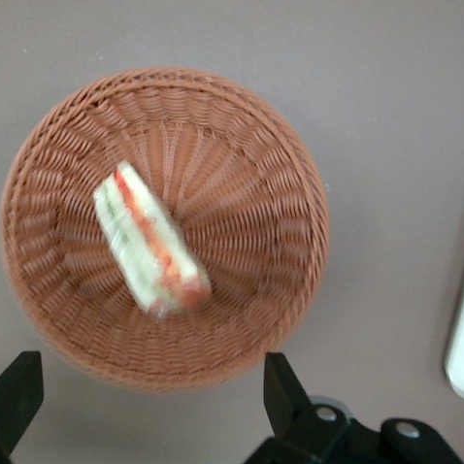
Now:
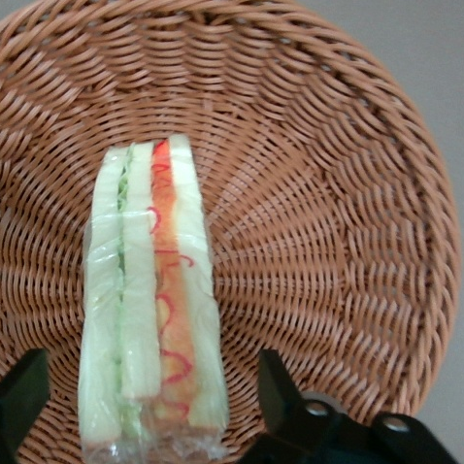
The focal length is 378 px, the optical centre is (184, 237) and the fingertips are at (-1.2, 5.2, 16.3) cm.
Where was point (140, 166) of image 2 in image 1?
[112, 189]
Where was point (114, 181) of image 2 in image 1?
[104, 205]
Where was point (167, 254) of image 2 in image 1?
[143, 222]
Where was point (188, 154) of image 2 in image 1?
[131, 170]
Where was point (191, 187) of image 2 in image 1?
[139, 186]
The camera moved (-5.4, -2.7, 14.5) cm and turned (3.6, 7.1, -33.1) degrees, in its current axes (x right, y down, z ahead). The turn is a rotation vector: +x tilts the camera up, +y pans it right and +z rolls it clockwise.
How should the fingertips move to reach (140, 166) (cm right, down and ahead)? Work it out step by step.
Match in image 1: (112, 189)
Lens distortion: small
Corrected for the turn = (112, 189) rotated by (-3.6, -7.1, 33.1) degrees = (98, 165)
Parallax in x = 98 − 140 = -42 px
Pixels from centre = 98 − 184 = -86 px
Depth = (focal length × move right − pixels from centre × move ahead) / parallax = (378 × (-5.4) − (-86) × 14.5) / (-42) = (-2041.2 − (-1247)) / (-42) = -794.2 / (-42) = 18.9 cm
Right of the camera = (x − centre x) × depth / focal length = (140 − 184) × 18.9 / 378 = -2.2 cm
Down from the camera = (y − centre y) × depth / focal length = (166 − 237) × 18.9 / 378 = -3.5 cm
From the fingertips = (right, down, depth) − fingertips = (-2.2, -3.5, 18.9) − (-1.2, 5.2, 16.3) = (-1.0, -8.7, 2.6) cm
Would the fingertips close on that exact spot? no
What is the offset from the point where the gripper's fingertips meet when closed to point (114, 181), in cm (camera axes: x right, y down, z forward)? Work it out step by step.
Match in image 1: (104, 205)
Lens distortion: small
Corrected for the turn = (104, 205) rotated by (-3.6, -7.1, 33.1) degrees = (82, 174)
Parallax in x = 82 − 114 = -32 px
Pixels from centre = 82 − 184 = -102 px
Depth = (focal length × move right − pixels from centre × move ahead) / parallax = (378 × (-5.4) − (-102) × 14.5) / (-32) = (-2041.2 − (-1479)) / (-32) = -562.2 / (-32) = 17.6 cm
Right of the camera = (x − centre x) × depth / focal length = (114 − 184) × 17.6 / 378 = -3.3 cm
Down from the camera = (y − centre y) × depth / focal length = (181 − 237) × 17.6 / 378 = -2.6 cm
From the fingertips = (right, down, depth) − fingertips = (-3.3, -2.6, 17.6) − (-1.2, 5.2, 16.3) = (-2.1, -7.8, 1.3) cm
Would the fingertips close on that exact spot? no
